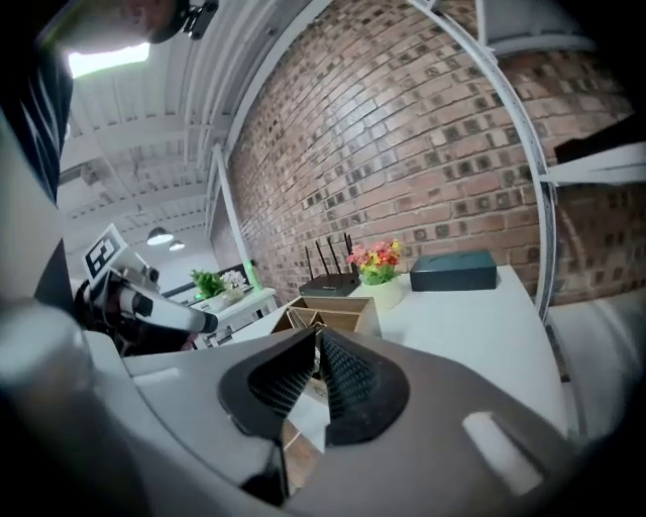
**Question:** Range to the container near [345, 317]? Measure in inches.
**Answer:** around 9.5 in

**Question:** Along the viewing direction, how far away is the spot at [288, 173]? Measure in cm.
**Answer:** around 89.0 cm

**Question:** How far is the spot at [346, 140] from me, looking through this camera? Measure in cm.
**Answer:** around 56.4 cm

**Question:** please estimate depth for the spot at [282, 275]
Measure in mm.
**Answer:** around 1358 mm

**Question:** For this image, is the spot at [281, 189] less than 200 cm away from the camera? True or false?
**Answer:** true

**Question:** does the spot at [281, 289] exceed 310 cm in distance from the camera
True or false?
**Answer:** false

